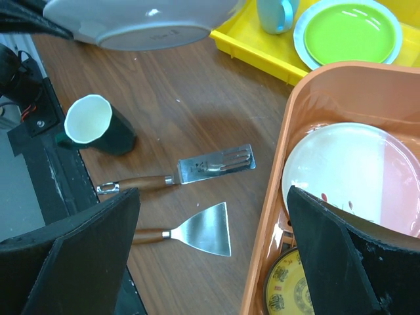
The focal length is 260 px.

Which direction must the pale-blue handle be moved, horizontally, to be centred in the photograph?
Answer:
Left
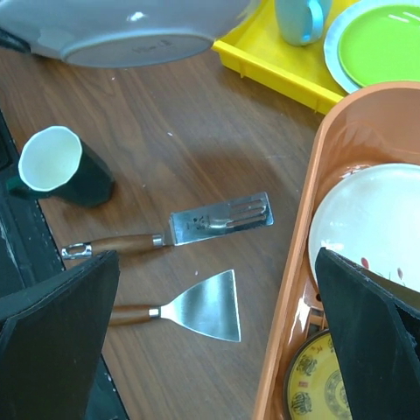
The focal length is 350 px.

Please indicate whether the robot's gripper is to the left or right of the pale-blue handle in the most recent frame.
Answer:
Left
